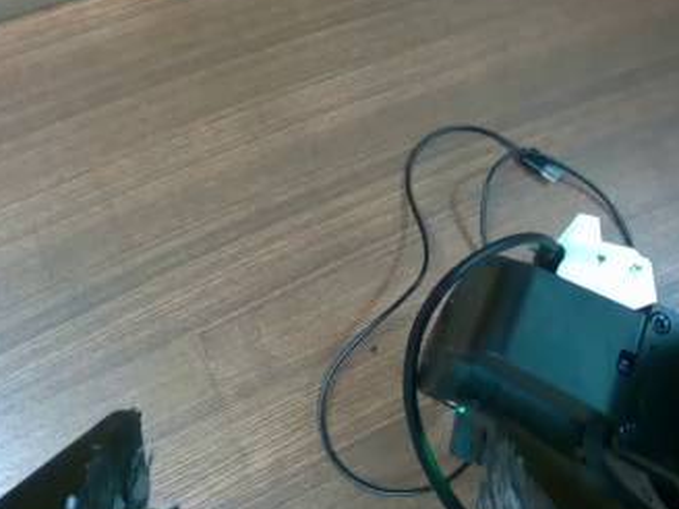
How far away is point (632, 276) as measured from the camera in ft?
1.154

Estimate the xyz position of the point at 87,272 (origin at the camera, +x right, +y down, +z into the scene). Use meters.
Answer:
(-0.168, 0.012, 0.445)

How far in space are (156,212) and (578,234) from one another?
0.276 m

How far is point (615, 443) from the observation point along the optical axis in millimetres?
211

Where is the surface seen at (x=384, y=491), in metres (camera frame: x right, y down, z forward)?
(0.027, 0.146, 0.425)

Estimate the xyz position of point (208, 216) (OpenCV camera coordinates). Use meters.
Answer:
(-0.092, -0.027, 0.467)

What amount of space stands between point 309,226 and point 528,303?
27.1 centimetres

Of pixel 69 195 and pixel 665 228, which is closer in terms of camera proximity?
pixel 69 195

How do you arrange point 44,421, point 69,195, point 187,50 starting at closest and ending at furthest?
point 44,421
point 69,195
point 187,50

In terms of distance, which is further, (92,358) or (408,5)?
(408,5)

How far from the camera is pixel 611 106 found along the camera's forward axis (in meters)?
0.537

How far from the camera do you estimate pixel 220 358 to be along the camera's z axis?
1.439ft

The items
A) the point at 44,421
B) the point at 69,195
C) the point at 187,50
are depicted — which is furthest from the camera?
the point at 187,50

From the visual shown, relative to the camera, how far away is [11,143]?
1.528ft

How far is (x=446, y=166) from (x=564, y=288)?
0.291 metres

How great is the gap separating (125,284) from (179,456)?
116mm

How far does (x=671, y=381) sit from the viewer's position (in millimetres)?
218

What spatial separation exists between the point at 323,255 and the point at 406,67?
0.563 ft

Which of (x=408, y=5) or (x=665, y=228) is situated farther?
(x=408, y=5)

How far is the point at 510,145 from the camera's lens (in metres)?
0.513

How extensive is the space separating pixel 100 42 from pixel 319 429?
32.9cm

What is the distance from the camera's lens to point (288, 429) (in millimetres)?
430

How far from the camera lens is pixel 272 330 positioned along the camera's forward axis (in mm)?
448
